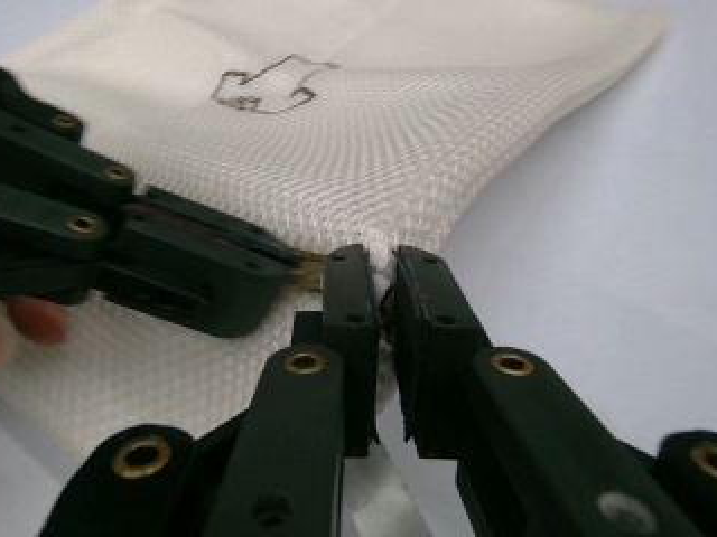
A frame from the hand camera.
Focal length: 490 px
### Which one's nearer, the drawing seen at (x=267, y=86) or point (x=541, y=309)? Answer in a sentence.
That would be point (x=541, y=309).

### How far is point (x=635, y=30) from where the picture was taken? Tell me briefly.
Maybe 0.273 m.

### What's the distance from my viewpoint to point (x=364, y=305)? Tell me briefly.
Roughly 0.083 m.

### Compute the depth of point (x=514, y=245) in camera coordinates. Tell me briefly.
Estimated at 0.185 m.

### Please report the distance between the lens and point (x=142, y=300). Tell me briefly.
0.098 m, roughly.

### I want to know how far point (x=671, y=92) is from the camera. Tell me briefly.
About 0.243 m from the camera.

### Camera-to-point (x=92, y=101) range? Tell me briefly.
0.238 m, roughly.

